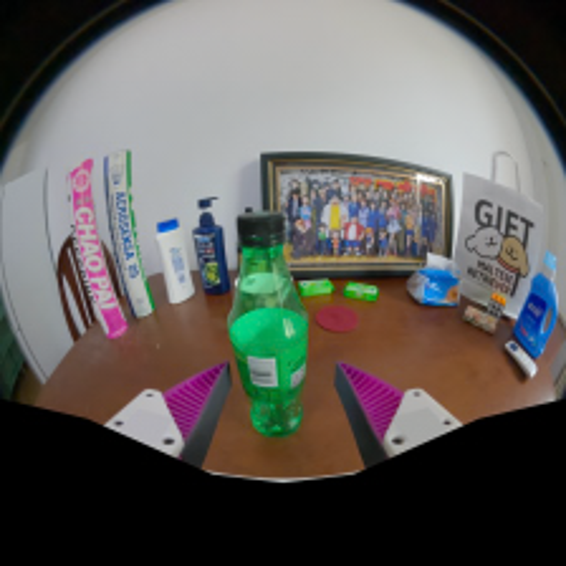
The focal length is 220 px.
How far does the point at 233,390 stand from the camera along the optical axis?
292 mm

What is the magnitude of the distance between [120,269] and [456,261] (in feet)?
2.899

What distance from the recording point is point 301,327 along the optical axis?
0.530 feet

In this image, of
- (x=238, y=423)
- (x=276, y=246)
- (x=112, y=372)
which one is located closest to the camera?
(x=276, y=246)

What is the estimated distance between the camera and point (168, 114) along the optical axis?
48.8 centimetres

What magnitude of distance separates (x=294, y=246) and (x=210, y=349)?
35.9cm

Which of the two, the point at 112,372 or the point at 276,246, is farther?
the point at 112,372

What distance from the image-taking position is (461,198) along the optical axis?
0.586 metres

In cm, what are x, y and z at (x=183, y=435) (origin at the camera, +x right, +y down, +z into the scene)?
(-4.1, 6.4, 6.7)

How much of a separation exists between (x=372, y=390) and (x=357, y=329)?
31.9cm

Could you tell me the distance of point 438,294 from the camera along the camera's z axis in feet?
1.485

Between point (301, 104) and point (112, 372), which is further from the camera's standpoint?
point (301, 104)

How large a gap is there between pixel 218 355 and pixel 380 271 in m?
0.487

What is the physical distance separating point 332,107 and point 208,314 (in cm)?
68.0

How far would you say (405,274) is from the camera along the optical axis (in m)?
0.601

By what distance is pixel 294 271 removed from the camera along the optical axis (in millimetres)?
612

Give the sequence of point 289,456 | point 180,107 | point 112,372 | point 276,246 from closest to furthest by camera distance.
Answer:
point 276,246 < point 289,456 < point 112,372 < point 180,107

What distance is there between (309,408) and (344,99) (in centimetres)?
78.1

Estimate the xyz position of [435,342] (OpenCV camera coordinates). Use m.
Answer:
(0.301, 0.119, 0.347)

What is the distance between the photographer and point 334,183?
21.84 inches

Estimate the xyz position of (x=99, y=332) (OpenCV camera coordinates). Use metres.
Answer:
(-0.457, 0.125, 0.391)

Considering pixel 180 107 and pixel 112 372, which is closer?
pixel 112 372

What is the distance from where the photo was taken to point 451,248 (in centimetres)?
56.4
